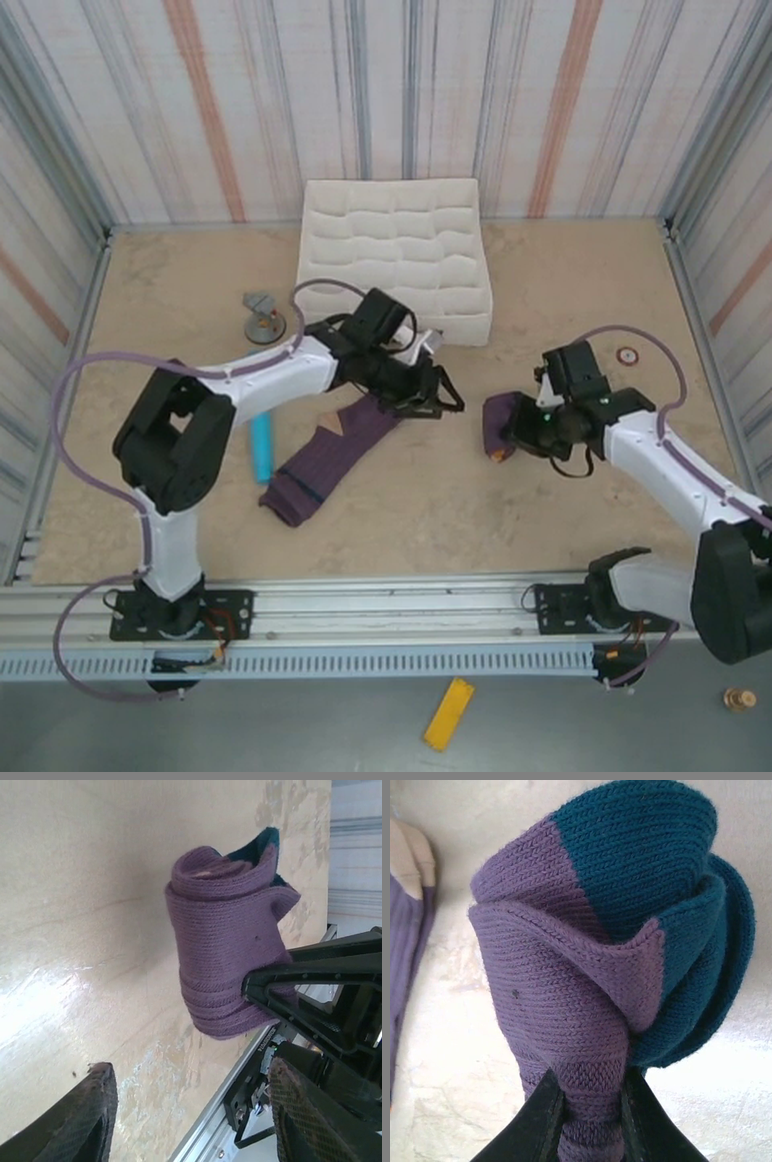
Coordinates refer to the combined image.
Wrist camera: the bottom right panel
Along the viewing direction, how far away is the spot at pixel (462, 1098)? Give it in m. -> roughly 0.254 metres
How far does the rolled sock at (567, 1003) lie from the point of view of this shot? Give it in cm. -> roughly 7.1 centimetres
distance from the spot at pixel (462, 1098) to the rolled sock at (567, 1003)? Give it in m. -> roughly 0.227 metres
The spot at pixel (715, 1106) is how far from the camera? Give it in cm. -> roughly 14.7 centimetres
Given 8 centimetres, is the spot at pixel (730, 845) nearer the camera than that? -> no
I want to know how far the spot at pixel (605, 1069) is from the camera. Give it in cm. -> roughly 7.0 centimetres
